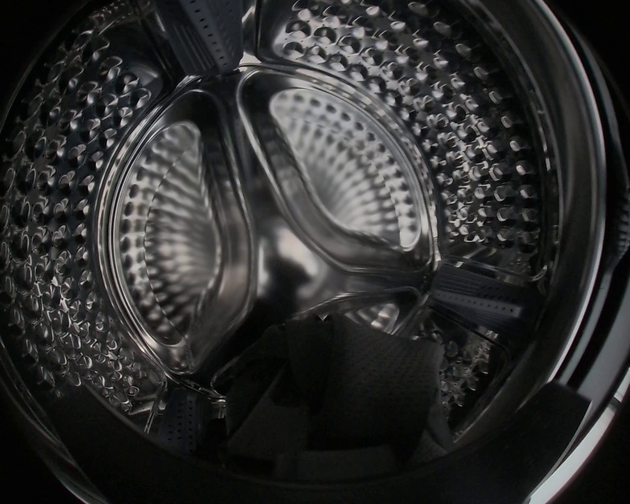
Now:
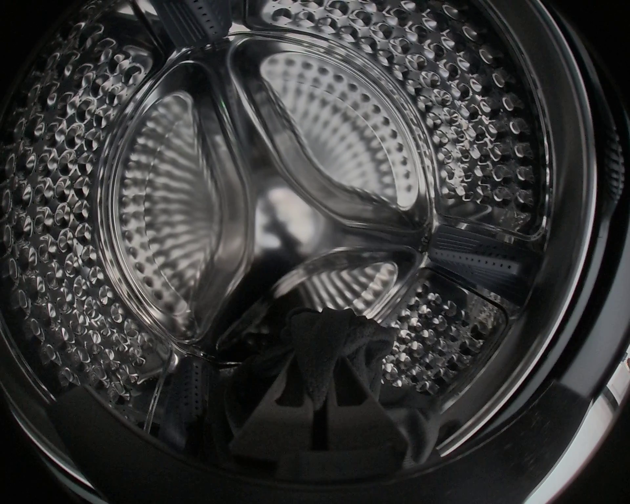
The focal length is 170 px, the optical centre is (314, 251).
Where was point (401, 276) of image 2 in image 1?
[403, 315]
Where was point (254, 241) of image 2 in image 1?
[253, 280]
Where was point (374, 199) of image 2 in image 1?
[376, 243]
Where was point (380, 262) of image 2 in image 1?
[382, 303]
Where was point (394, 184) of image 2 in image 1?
[397, 222]
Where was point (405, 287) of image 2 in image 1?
[406, 326]
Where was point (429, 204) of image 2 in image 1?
[431, 244]
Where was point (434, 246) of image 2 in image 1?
[437, 287]
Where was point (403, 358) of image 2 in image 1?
hidden
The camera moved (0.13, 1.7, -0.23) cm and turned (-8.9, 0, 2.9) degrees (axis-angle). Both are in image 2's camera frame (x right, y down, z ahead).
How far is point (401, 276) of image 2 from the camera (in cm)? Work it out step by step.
Same point in image 1: (403, 315)
Lens distortion: too large to triangulate
Estimated depth ≈ 29.6 cm
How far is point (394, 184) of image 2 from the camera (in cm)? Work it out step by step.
Same point in image 1: (397, 222)
Lens distortion: too large to triangulate
Estimated depth ≈ 23.5 cm
